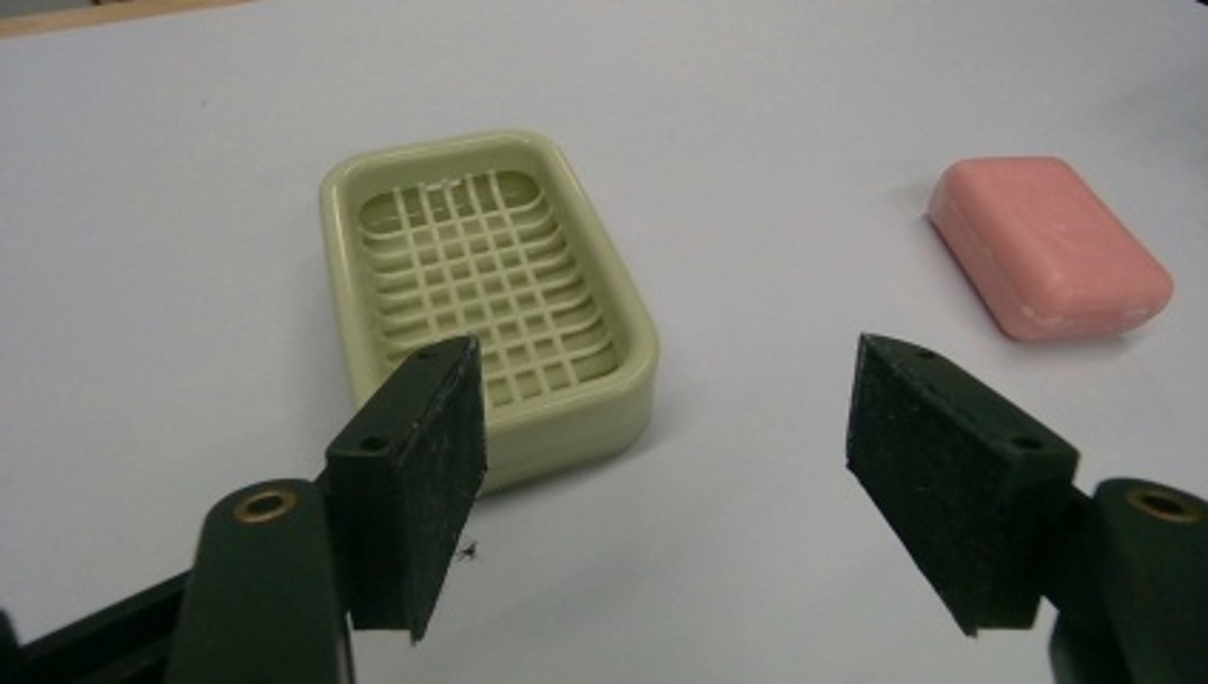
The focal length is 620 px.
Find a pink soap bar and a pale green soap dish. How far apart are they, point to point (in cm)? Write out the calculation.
Pink soap bar: at (1072, 280), depth ≈ 20.9 cm
Pale green soap dish: at (471, 249), depth ≈ 22.0 cm
Difference across the image ≈ 20.7 cm
Depth difference = 22.0 − 20.9 = 1.1 cm
Total distance = √(difference across the image² + depth difference²) = √(20.7² + 1.1²) = 20.7 cm
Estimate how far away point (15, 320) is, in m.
0.206
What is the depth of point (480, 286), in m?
0.205
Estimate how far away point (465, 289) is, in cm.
20.8
